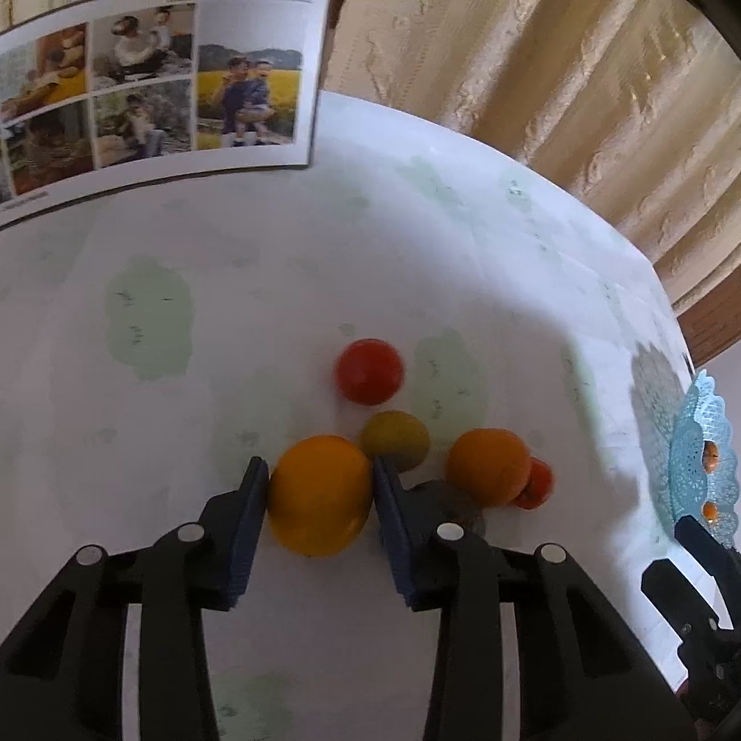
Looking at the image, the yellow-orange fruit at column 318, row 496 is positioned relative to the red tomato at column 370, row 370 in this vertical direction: down.
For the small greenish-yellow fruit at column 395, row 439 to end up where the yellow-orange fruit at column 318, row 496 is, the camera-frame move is 30 mm left, 14 mm down and 26 mm back.
